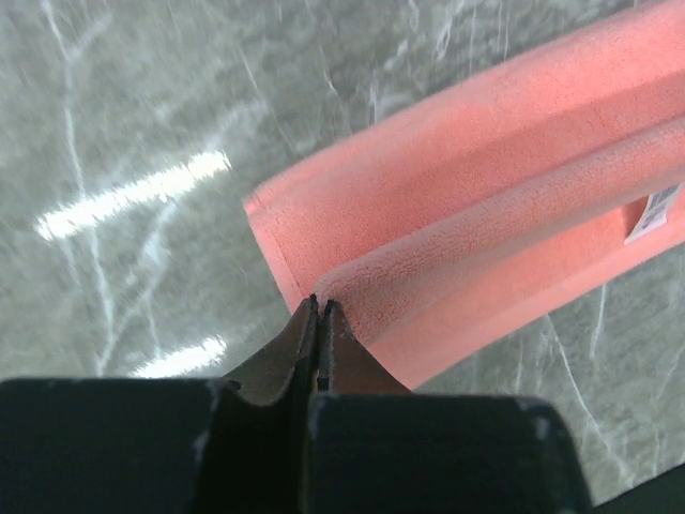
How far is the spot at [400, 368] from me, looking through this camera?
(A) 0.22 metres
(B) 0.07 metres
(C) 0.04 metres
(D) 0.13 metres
A

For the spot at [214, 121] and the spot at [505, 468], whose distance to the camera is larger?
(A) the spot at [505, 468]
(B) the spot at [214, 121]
B

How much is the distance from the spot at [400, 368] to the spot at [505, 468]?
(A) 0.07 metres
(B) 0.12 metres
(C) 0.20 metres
C

